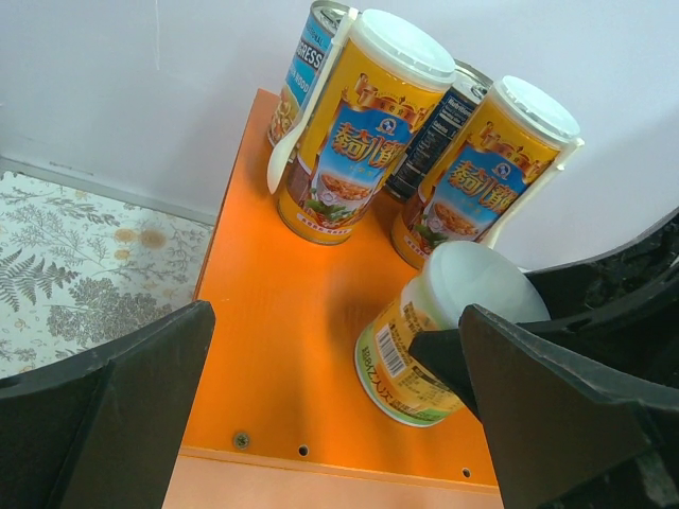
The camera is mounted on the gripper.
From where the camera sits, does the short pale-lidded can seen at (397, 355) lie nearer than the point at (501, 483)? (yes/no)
No.
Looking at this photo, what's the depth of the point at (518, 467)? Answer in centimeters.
Maybe 9.8 cm.
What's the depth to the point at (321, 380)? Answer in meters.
The point at (321, 380) sits about 0.237 m away.
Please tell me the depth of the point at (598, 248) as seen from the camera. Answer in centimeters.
It's about 88.9 cm away.
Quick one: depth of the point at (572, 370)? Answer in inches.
Around 3.3 in.
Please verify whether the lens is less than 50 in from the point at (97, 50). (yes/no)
Yes.
